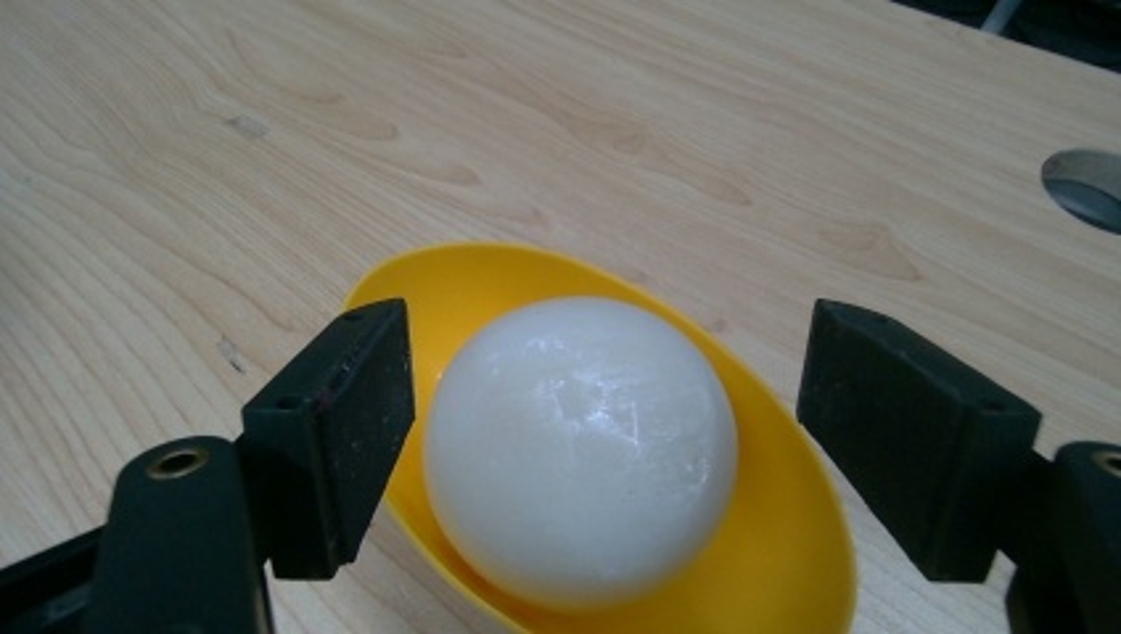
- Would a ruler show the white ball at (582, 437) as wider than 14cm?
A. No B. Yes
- A
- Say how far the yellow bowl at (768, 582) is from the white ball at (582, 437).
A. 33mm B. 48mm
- B
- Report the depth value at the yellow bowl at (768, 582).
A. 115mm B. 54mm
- A
